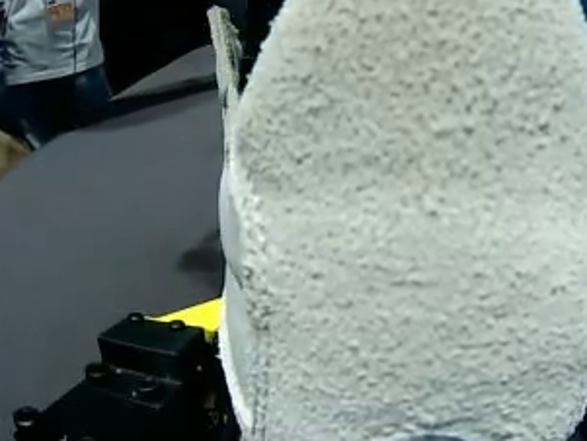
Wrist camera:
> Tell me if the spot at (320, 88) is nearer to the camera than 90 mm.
yes
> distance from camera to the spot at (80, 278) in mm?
Somewhere near 200 mm.
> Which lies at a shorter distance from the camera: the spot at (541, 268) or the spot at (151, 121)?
Pretty sure it's the spot at (541, 268).
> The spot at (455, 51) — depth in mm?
49 mm or so.
